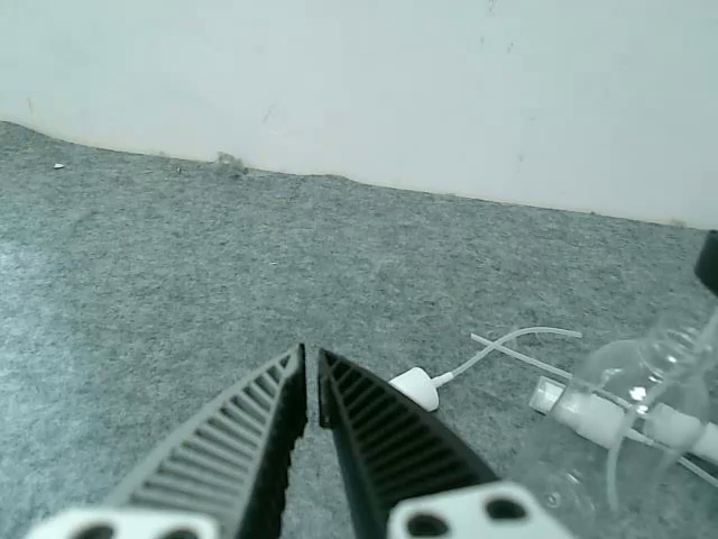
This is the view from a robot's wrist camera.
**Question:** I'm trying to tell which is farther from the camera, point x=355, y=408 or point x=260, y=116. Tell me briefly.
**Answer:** Farther: point x=260, y=116

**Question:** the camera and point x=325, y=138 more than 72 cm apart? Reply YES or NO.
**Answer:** NO

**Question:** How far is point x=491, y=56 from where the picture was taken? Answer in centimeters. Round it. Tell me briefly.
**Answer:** Looks like 45 cm.

